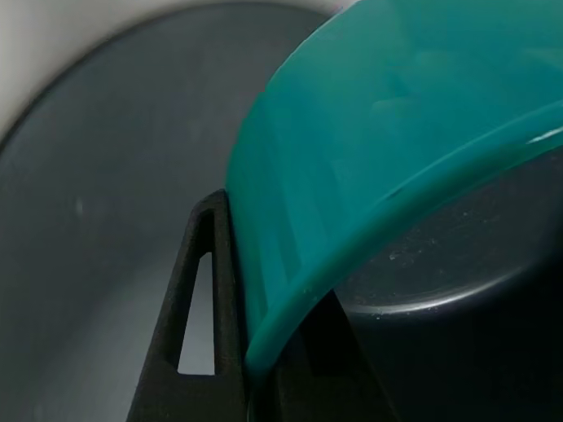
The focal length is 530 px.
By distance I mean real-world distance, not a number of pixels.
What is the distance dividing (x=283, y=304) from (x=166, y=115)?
5.62 inches

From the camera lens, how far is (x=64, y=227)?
0.163 m

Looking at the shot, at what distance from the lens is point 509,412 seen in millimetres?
125

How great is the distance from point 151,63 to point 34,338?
102 mm

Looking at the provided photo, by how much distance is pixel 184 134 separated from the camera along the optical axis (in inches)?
7.62

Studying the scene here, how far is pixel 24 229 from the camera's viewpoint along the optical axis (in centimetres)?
15.4

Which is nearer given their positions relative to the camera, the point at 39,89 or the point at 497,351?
the point at 497,351

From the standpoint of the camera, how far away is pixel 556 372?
0.416ft

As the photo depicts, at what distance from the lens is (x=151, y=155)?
0.604 feet

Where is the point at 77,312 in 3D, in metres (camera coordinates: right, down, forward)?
(-0.066, 0.033, 0.164)

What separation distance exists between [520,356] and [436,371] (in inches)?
0.73

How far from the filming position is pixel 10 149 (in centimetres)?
15.3

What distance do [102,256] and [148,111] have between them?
0.054m

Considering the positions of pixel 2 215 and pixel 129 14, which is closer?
pixel 2 215

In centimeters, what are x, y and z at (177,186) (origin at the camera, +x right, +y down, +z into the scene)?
(-3.8, -0.9, 19.0)

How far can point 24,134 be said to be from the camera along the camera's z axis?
0.510 ft

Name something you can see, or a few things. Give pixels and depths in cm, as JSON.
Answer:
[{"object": "gray plate", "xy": [55, 262], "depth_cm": 16.0}]

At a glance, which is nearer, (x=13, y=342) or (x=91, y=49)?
(x=13, y=342)
